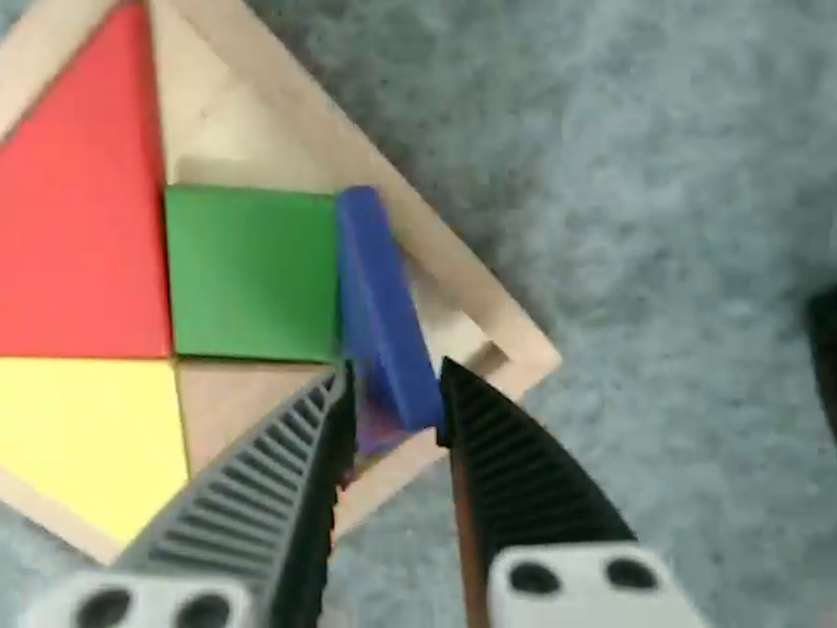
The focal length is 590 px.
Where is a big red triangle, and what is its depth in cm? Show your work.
Location: (79, 196)
Edge pixels: (85, 45), (85, 356)
Apparent size = 356 - 45 = 311 px
Actual size: about 6.4 cm
Distance from the camera = focal length * actual size / apparent size = 590 * 6.4 / 311 = 12.1 cm
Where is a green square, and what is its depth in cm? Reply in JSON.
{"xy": [250, 274], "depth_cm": 12.4}
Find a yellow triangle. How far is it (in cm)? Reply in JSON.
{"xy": [79, 433], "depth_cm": 14.1}
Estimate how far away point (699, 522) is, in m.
0.16
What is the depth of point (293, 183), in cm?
12.2
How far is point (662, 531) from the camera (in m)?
0.16
